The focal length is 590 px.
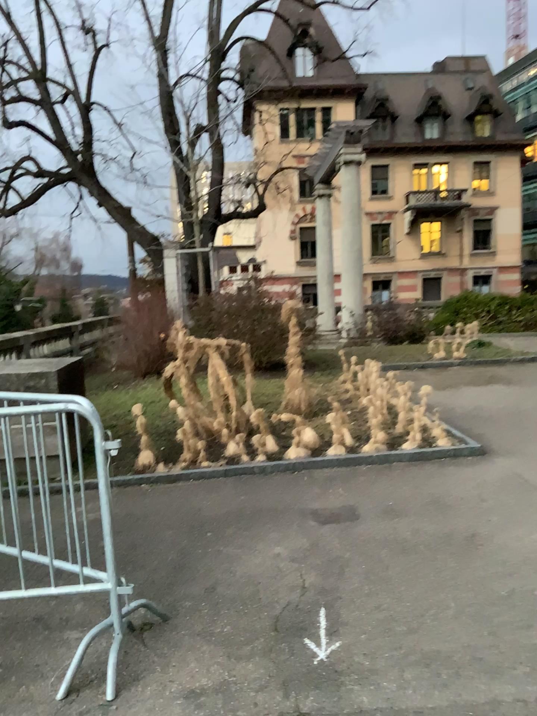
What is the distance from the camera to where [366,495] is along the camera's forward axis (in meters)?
4.46

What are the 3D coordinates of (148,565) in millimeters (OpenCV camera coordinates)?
(-688, 1241, 3432)

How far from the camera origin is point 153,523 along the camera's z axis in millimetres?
4098

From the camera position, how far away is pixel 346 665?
7.87 feet

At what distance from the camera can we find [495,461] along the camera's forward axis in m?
4.99

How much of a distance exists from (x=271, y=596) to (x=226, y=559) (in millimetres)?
520

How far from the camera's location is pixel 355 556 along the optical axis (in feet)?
11.1

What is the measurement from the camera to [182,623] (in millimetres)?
2793

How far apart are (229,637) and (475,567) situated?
4.43 feet

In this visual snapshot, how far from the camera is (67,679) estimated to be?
2406 mm

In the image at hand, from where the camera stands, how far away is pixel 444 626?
260 cm

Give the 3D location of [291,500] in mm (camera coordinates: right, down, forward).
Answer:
(176, 1123, 4434)

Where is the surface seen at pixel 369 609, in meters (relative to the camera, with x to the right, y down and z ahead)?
(0.48, 1.22, 2.80)

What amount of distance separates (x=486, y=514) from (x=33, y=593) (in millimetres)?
2742

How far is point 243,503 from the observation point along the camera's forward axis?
4410 mm
